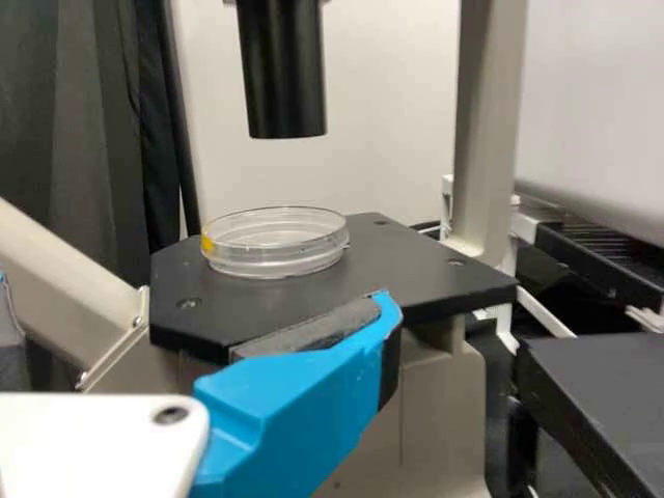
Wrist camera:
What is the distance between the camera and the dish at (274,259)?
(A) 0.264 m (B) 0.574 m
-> (A) 0.264 m
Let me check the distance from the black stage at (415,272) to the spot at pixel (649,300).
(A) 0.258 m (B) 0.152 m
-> (B) 0.152 m
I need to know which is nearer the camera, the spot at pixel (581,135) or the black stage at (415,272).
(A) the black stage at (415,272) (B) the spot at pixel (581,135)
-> (A) the black stage at (415,272)
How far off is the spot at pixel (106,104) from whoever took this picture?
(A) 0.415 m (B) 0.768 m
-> (B) 0.768 m
